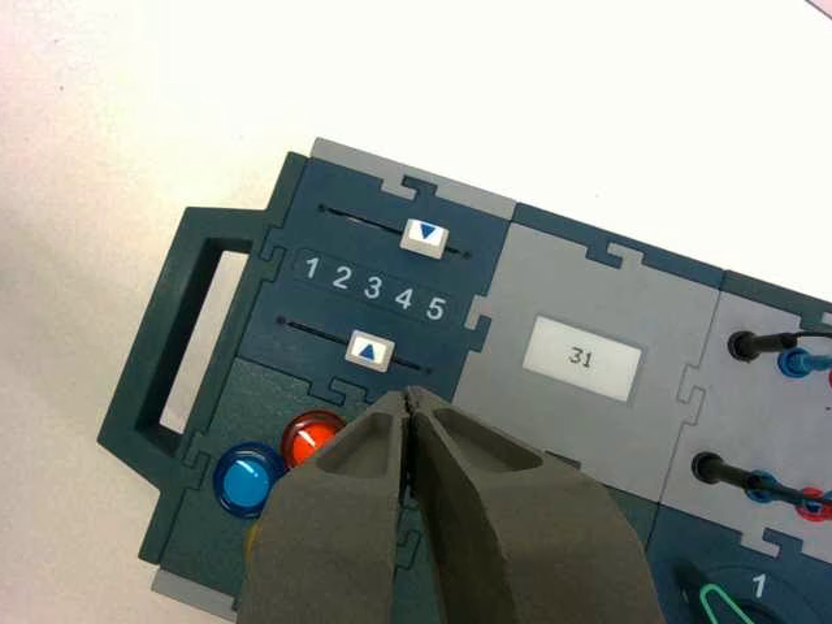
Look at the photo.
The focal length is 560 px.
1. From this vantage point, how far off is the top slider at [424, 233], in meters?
0.238 m, roughly.
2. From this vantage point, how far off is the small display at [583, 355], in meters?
0.245 m, roughly.
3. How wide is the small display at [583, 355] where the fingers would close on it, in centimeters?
Somewhere near 2.5 cm.
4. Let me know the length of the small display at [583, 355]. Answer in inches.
Somewhere around 1.9 in.
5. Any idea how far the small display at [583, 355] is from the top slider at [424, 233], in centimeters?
8.9 cm or so.
